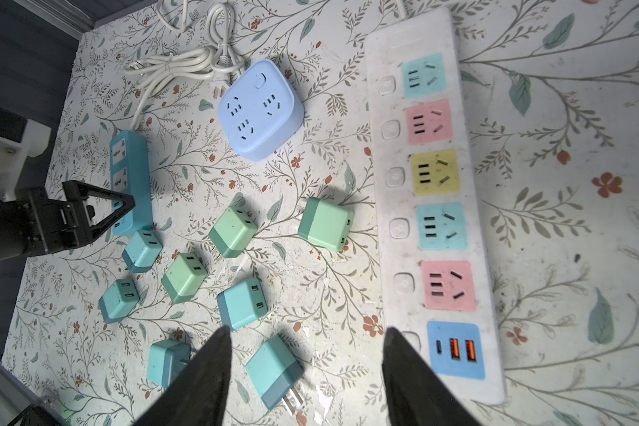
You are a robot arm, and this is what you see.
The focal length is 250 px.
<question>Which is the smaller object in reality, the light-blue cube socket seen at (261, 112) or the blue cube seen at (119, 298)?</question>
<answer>blue cube</answer>
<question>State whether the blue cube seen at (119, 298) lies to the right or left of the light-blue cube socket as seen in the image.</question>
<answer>left</answer>
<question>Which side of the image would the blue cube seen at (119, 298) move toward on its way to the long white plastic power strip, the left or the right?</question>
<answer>right</answer>
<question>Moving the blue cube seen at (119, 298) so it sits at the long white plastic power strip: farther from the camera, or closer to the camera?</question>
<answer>closer</answer>
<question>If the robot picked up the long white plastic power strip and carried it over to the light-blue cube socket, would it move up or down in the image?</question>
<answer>up</answer>
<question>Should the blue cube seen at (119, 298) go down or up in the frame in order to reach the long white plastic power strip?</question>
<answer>up</answer>
